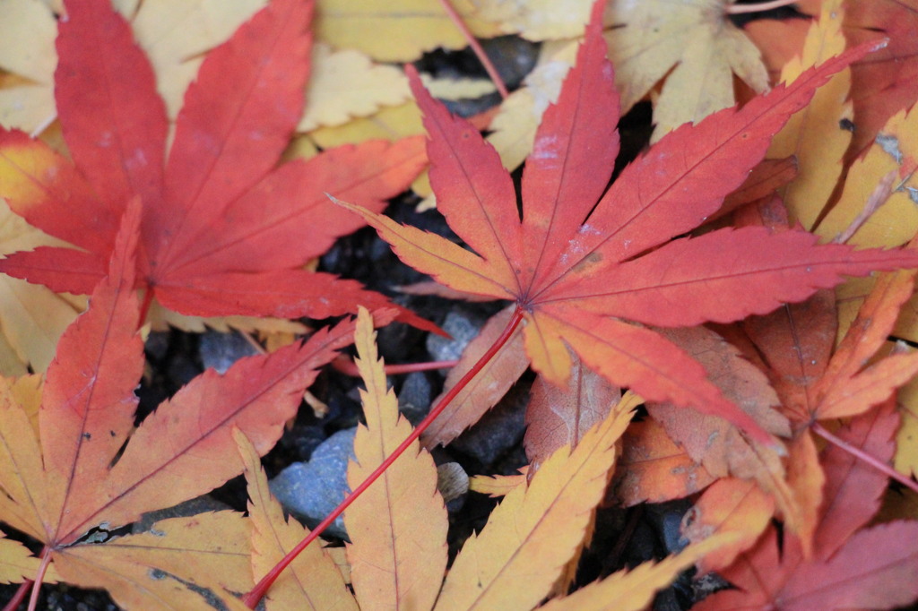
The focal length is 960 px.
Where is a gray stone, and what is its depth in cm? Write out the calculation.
Pixel: (317, 483)
Edges: (299, 519), (348, 428)
Size in the image = √((348 − 299)² + (519 − 428)²) = 103 px
Real size ≈ 1.1 cm
Depth = focal length × real size ÷ size in the image = 960 × 1.1 ÷ 103 = 10.3 cm
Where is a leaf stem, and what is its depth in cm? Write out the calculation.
Pixel: (385, 465)
Edges: (247, 606), (521, 311)
Size in the image = √((521 − 247)² + (606 − 311)²) = 403 px
Real size ≈ 3.7 cm
Depth = focal length × real size ÷ size in the image = 960 × 3.7 ÷ 403 = 8.8 cm
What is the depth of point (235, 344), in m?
0.115
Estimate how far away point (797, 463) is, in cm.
8.6
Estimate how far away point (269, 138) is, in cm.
10.9
